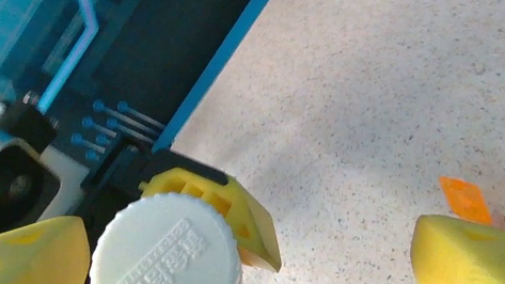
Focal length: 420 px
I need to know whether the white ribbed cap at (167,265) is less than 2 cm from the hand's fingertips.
No
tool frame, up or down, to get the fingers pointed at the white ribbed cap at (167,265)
Down
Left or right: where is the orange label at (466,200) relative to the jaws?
Right
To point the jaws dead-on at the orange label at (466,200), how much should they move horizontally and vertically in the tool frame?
15.3 cm right, 12.8 cm down
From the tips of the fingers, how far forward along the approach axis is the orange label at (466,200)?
15.4 cm
